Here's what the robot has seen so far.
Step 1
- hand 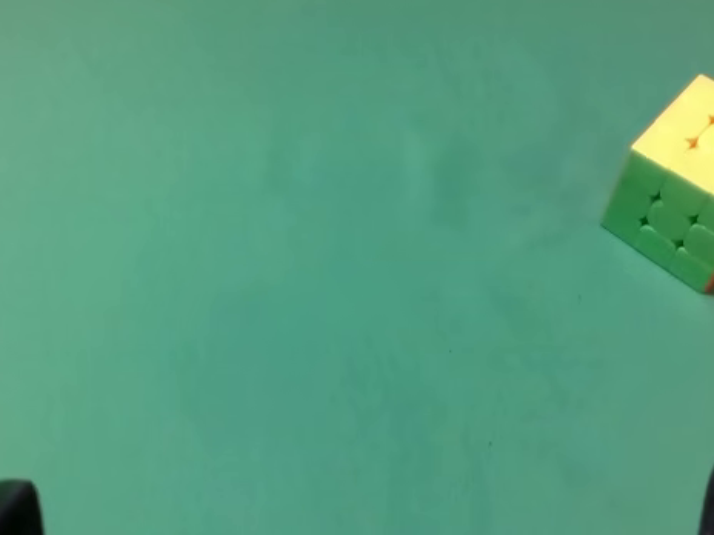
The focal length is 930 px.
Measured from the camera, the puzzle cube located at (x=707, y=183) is 37 centimeters away.
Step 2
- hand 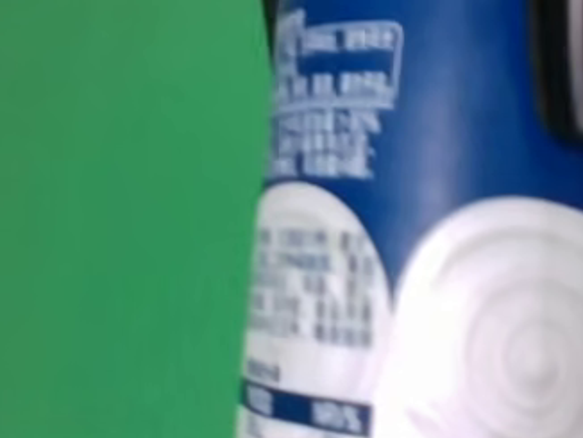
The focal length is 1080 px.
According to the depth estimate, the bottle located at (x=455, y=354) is 9 centimeters from the camera.
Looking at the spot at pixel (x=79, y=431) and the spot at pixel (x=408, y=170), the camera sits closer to the spot at pixel (x=408, y=170).
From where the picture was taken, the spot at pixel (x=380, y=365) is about 9 centimeters away.
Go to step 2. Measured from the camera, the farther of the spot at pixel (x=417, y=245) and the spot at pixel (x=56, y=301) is the spot at pixel (x=56, y=301).
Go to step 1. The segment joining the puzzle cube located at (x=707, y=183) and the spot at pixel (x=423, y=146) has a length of 14 centimeters.
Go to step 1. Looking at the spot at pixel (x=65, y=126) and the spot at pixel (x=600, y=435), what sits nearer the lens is the spot at pixel (x=600, y=435).
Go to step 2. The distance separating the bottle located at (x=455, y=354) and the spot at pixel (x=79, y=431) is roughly 19 centimeters.
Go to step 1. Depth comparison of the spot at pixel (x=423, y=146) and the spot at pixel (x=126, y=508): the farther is the spot at pixel (x=423, y=146).
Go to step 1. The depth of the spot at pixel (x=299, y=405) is 40 centimeters.
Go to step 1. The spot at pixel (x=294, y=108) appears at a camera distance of 48 centimeters.
